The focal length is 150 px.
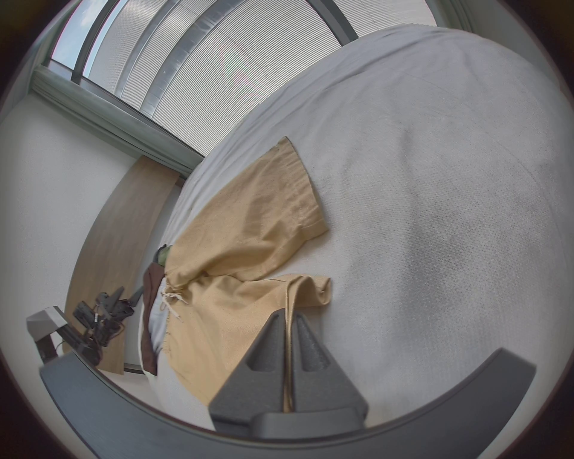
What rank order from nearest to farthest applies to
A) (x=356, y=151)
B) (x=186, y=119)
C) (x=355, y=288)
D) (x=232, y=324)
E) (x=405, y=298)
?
(x=405, y=298)
(x=355, y=288)
(x=232, y=324)
(x=356, y=151)
(x=186, y=119)

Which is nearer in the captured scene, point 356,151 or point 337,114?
point 356,151

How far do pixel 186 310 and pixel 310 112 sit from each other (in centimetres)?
50.2

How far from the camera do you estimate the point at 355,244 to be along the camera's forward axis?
4.85 inches

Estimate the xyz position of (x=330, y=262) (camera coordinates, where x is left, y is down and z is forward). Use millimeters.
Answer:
(-39, 28, 132)

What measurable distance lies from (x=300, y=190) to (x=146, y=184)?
52.68 inches

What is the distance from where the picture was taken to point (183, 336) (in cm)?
24.2

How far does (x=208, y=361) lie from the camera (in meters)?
0.168

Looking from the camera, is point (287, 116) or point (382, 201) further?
point (287, 116)

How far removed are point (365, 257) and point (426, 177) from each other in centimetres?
8.9

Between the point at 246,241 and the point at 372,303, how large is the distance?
5.75 inches

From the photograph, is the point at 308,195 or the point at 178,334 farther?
the point at 178,334

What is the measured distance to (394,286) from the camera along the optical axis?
0.299ft

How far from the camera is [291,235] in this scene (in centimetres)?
15.1

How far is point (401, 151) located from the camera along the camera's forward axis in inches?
4.92

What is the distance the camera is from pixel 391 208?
0.373 feet

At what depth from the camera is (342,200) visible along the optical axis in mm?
149

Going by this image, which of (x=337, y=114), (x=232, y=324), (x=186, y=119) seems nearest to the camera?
(x=232, y=324)

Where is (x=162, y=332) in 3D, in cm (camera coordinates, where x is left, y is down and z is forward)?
(36.3, 29.8, 32.5)

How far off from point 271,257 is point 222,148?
800mm

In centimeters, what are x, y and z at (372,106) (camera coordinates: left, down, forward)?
(-13.0, -18.6, 17.7)

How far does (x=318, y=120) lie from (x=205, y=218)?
297 millimetres

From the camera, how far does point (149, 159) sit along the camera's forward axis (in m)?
0.963
